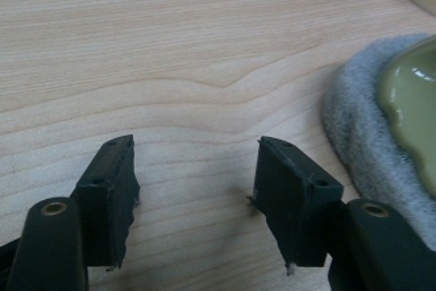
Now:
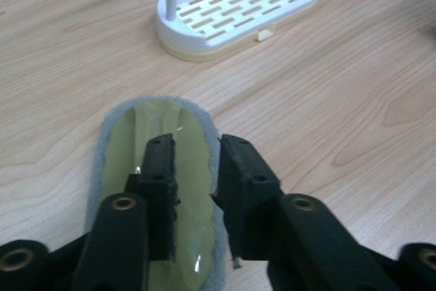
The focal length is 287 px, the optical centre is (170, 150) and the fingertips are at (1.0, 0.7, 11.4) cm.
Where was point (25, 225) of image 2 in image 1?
[202, 168]
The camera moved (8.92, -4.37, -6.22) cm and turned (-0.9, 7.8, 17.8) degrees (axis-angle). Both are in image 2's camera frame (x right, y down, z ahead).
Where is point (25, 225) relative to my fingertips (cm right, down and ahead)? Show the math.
In image 1: (202, 168)
Lens distortion: small
Without the rotation = (202, 168) rotated by (0.9, -7.8, -17.8) degrees = (167, 159)
Disparity in x = 167 − 25 = 142 px
Pixels from centre = 167 − 170 = -3 px
Depth = (focal length × move right − pixels from centre × move ahead) ÷ disparity = (287 × 8.92 − (-3) × (-6.22)) ÷ 142 = (2560.04 − 18.66) ÷ 142 = 2541.38 ÷ 142 = 17.9 cm
Right of the camera = (x − centre x) × depth ÷ focal length = (25 − 170) × 17.9 ÷ 287 = -9.0 cm
Down from the camera = (y − centre y) × depth ÷ focal length = (225 − 150) × 17.9 ÷ 287 = 4.7 cm
From the fingertips = (right, down, depth) − fingertips = (-9.0, 4.7, 17.9) − (1.0, 0.7, 11.4) = (-10.0, 4.0, 6.5) cm
Between the fingers? no
